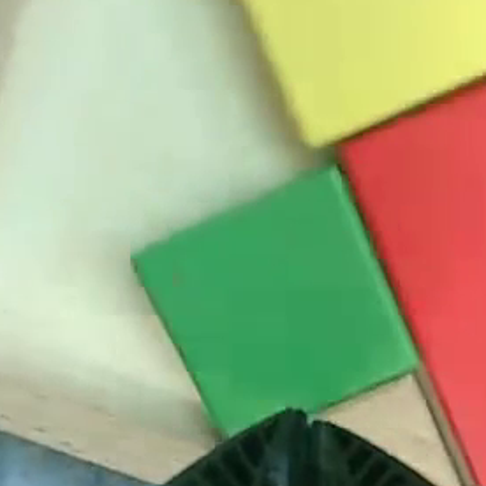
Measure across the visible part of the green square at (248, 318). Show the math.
Actual size ~ 3.5 cm
Edge pixels: (178, 349), (379, 263)
Size in the image = sqrt((379 - 178)**2 + (349 - 263)**2) = 219 px
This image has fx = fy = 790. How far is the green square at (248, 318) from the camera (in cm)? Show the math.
Depth = focal length * actual size / size in the image = 790 * 3.5 / 219 = 12.6 cm
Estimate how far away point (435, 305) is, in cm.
12.7
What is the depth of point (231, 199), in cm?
12.9
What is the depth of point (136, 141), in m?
0.126
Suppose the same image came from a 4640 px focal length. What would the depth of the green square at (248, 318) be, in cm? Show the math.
Depth = focal length * actual size / size in the image = 4640 * 3.5 / 219 = 74.2 cm
